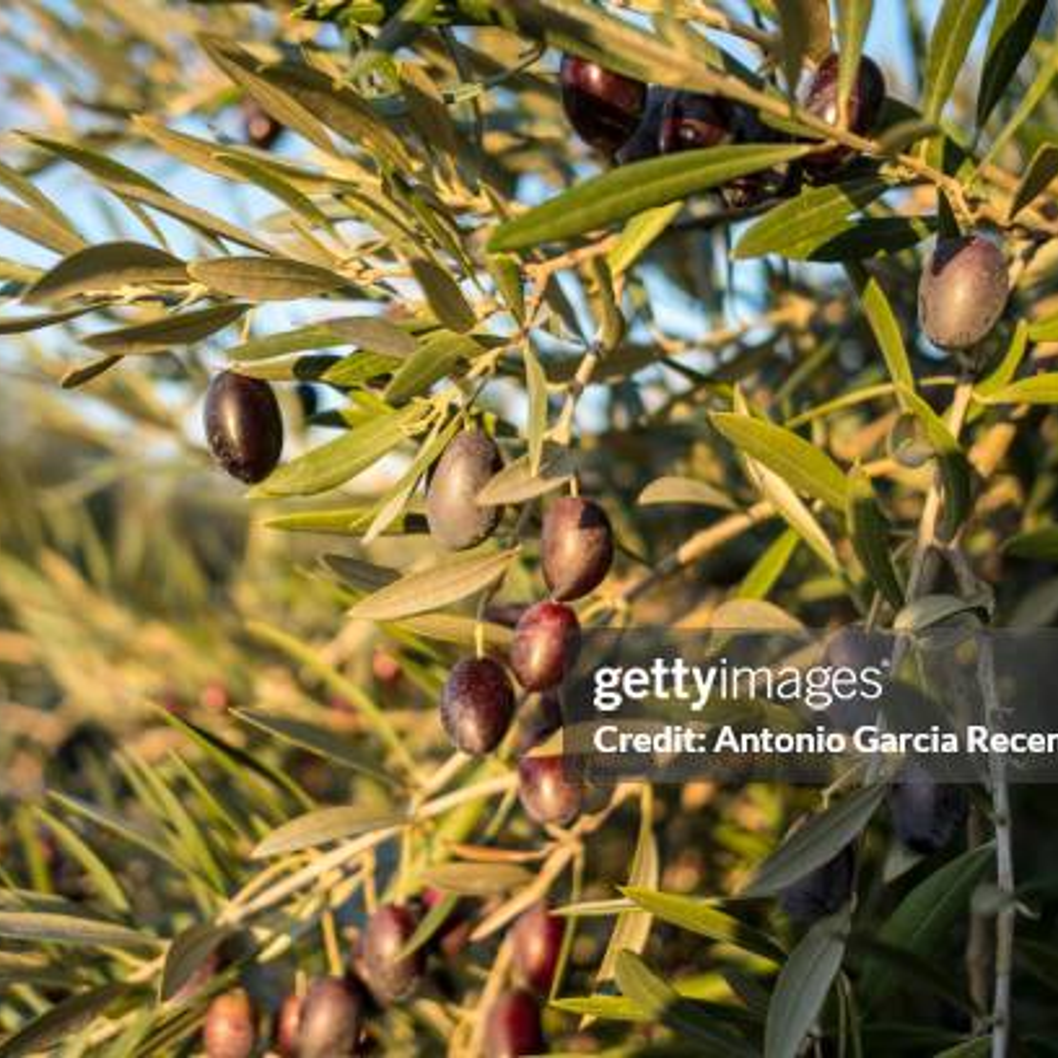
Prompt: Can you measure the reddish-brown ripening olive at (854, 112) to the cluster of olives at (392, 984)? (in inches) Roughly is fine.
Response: 8 in.

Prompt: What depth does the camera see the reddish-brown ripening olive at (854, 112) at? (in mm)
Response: 340 mm.

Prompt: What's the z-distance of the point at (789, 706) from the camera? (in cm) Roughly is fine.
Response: 39 cm.

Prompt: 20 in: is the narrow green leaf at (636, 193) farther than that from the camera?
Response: No.

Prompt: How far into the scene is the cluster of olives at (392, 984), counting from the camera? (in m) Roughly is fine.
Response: 0.42 m.

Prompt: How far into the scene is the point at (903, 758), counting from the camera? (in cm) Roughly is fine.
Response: 36 cm.

